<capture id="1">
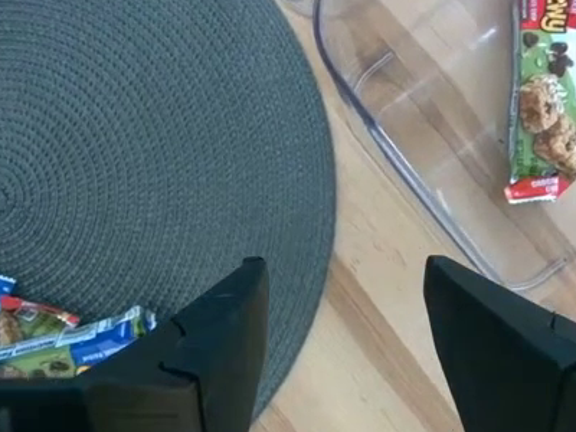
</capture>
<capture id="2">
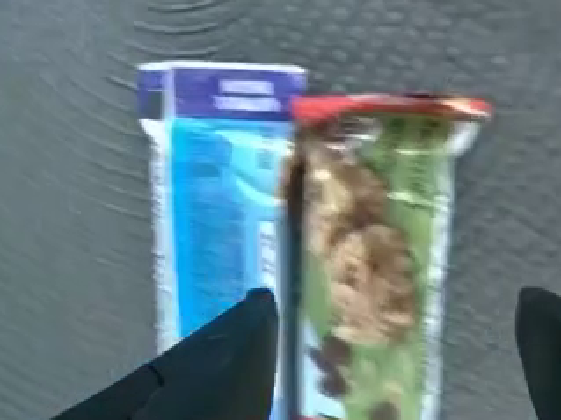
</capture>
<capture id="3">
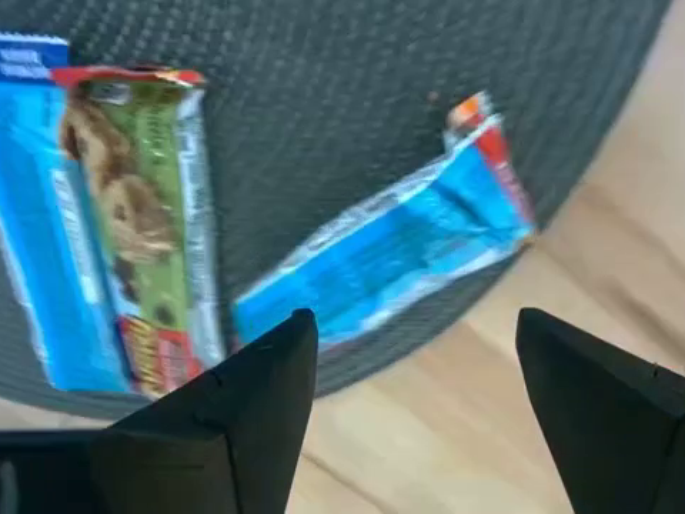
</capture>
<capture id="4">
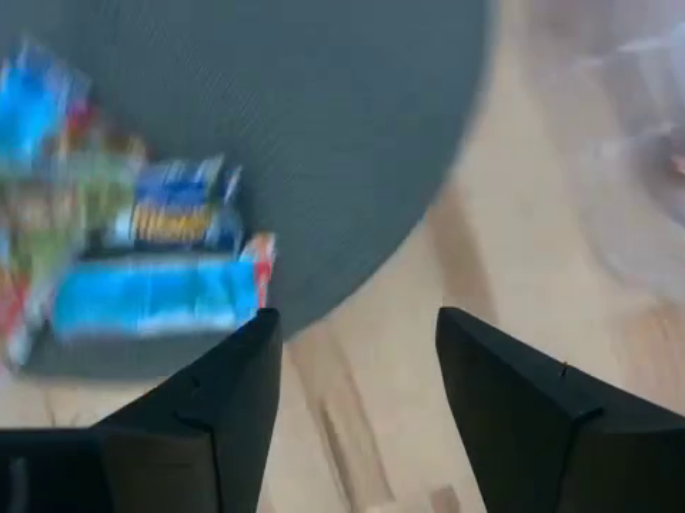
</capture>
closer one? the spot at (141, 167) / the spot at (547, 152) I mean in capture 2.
the spot at (547, 152)

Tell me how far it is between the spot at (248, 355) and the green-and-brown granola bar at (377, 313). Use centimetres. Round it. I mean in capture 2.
5 centimeters

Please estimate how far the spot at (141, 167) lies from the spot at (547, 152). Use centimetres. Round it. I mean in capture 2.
10 centimeters

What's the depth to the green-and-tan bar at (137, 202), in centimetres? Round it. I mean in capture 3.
14 centimeters

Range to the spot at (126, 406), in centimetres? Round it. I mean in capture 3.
21 centimeters

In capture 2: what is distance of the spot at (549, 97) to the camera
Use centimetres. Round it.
12 centimeters

